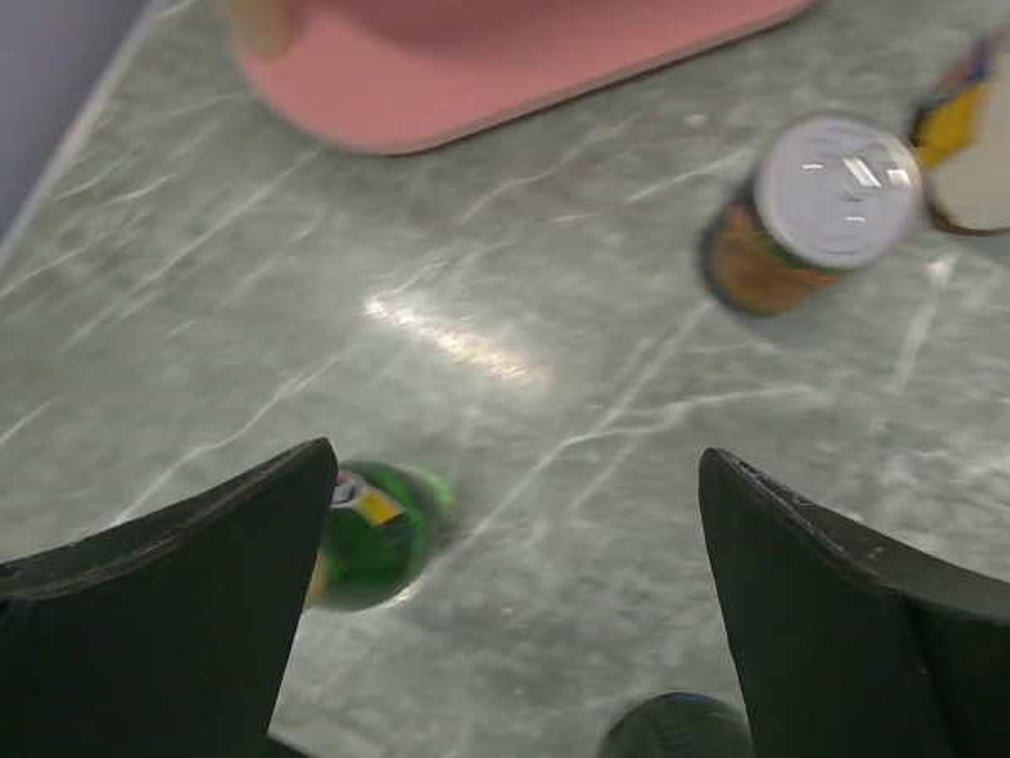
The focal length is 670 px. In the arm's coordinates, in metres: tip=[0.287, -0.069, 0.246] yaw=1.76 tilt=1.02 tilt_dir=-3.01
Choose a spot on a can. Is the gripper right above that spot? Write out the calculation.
Can: pixel (834, 192)
Going straight down, the gripper lands at: (493, 468)
Offset right in the picture: about 0.147 m
Offset up in the picture: about 0.123 m
Picture right, in the arm's axes = (cos(yaw), sin(yaw)) = (cos(1.76), sin(1.76)) = (-0.188, 0.982)
Picture up, in the arm's axes = (-sin(yaw), cos(yaw)) = (-0.982, -0.188)
Move = offset right * picture right + offset up * picture up = 0.147 * (-0.188, 0.982) + 0.123 * (-0.982, -0.188) = (-0.148, 0.121) m
New position = tip + move = (0.287, -0.069) + (-0.148, 0.121) = (0.139, 0.052) m
Distance to move = sqrt((-0.148)^2 + 0.121^2) = 0.191 m
Lined up (within 0.02 m)? 0.191 >= 0.02, so no
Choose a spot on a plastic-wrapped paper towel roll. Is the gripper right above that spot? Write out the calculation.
Plastic-wrapped paper towel roll: pixel (1000, 128)
Going straight down, the gripper lands at: (493, 468)
Offset right in the picture: about 0.252 m
Offset up in the picture: about 0.175 m
Picture right, in the arm's axes = (cos(yaw), sin(yaw)) = (cos(1.76), sin(1.76)) = (-0.188, 0.982)
Picture up, in the arm's axes = (-sin(yaw), cos(yaw)) = (-0.982, -0.188)
Move = offset right * picture right + offset up * picture up = 0.252 * (-0.188, 0.982) + 0.175 * (-0.982, -0.188) = (-0.219, 0.215) m
New position = tip + move = (0.287, -0.069) + (-0.219, 0.215) = (0.068, 0.146) m
Distance to move = sqrt((-0.219)^2 + 0.215^2) = 0.307 m
Lined up (within 0.02 m)? 0.307 >= 0.02, so no
